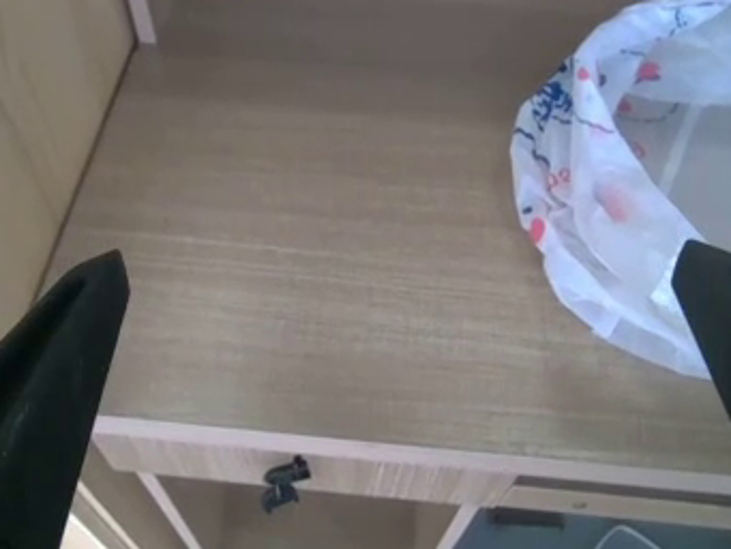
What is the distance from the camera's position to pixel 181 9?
60.0 cm

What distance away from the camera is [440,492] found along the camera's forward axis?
498 mm

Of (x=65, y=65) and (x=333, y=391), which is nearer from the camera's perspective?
(x=333, y=391)

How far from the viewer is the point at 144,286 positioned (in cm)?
44.1

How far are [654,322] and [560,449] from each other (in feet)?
0.290

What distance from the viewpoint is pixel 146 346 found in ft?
1.368

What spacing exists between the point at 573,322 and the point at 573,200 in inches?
3.04

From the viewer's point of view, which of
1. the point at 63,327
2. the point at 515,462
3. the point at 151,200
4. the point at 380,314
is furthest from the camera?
the point at 151,200

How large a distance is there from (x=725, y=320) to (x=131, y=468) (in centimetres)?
47.6

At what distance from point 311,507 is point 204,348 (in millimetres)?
574

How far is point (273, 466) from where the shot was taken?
45.8 centimetres

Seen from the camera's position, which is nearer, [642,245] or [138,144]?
[642,245]

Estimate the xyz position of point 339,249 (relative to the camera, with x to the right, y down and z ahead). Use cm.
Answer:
(-1.5, -1.5, 46.7)

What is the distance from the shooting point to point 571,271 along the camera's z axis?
0.435 meters

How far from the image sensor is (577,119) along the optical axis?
1.476ft

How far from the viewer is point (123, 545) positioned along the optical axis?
2.212 ft

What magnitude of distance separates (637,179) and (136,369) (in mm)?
319

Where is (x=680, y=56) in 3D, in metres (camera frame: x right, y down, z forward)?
(0.241, -0.165, 0.549)

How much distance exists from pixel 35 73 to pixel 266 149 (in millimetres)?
164

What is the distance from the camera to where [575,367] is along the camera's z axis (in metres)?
0.430

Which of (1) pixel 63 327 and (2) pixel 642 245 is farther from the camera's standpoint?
(2) pixel 642 245

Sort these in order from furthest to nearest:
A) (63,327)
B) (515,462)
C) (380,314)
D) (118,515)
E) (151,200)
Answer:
(118,515)
(151,200)
(380,314)
(515,462)
(63,327)

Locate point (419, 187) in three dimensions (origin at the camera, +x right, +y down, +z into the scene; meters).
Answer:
(0.040, -0.060, 0.503)
